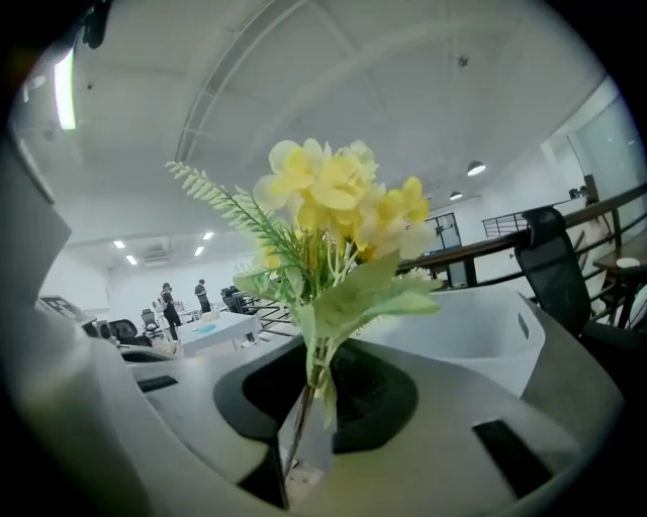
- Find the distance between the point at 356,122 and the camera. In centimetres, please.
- 218.1 cm.
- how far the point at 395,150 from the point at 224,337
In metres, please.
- 4.670 m.
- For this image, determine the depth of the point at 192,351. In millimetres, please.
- 1000 mm.
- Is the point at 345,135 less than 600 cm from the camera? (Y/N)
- Y.
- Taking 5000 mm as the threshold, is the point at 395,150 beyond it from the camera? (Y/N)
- N.
